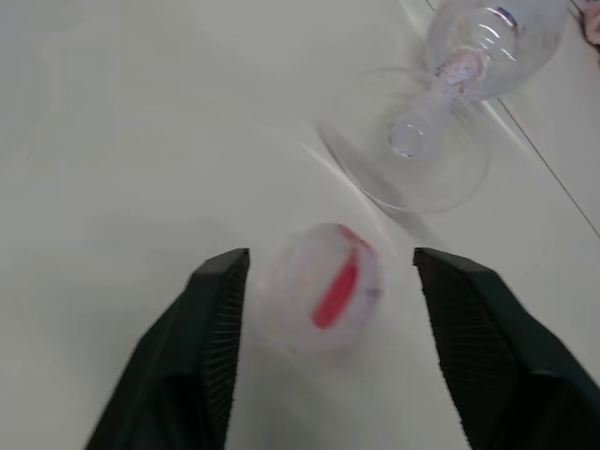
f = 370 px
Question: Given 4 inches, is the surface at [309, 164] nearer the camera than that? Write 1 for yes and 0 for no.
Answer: 0

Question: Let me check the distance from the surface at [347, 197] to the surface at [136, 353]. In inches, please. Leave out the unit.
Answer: 5

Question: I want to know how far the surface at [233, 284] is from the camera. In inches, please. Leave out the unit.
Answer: 3

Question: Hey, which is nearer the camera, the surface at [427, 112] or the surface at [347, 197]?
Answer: surface at [347, 197]

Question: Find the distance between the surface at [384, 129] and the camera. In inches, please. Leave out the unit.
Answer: 8

